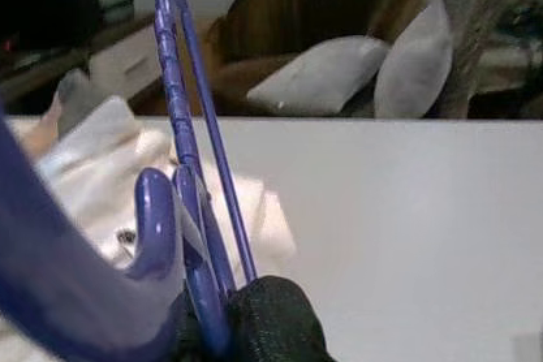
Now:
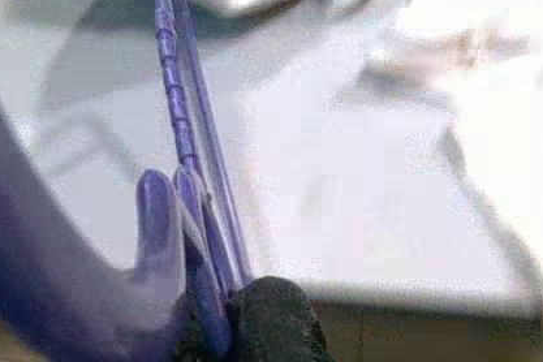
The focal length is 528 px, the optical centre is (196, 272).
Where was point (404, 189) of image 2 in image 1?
out of view
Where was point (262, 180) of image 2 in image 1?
out of view
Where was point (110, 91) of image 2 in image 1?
out of view
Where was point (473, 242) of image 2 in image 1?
out of view
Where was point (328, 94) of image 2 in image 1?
out of view
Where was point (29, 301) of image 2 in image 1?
on the gripper
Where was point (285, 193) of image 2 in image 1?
out of view
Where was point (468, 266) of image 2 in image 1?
out of view
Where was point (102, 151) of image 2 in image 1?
out of view
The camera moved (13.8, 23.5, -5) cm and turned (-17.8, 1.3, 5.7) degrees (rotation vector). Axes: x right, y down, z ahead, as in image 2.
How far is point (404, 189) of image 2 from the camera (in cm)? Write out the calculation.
Same point in image 1: out of view, so can't triangulate
Estimated depth ≈ 20.5 cm
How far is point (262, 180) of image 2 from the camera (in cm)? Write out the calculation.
Same point in image 1: out of view, so can't triangulate
Estimated depth ≈ 20.5 cm
